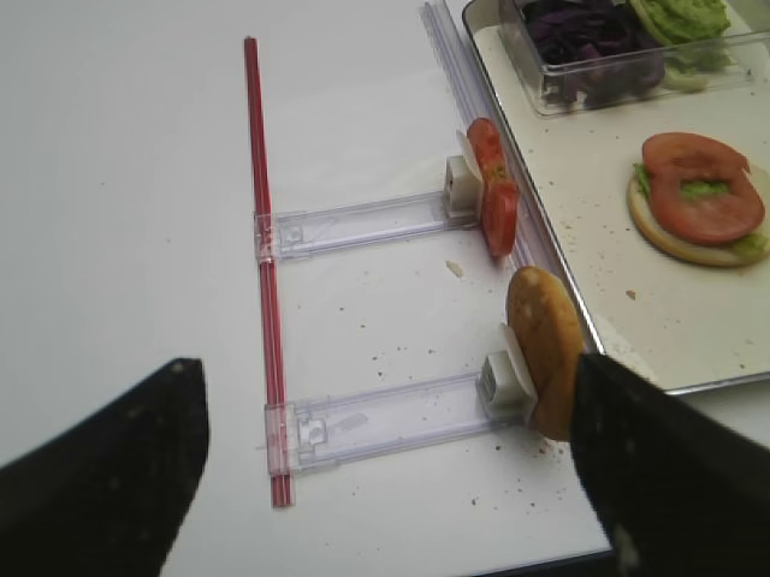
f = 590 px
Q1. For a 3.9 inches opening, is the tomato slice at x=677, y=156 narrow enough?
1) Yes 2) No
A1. 1)

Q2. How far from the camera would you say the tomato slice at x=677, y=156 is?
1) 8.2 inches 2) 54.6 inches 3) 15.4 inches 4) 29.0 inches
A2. 3)

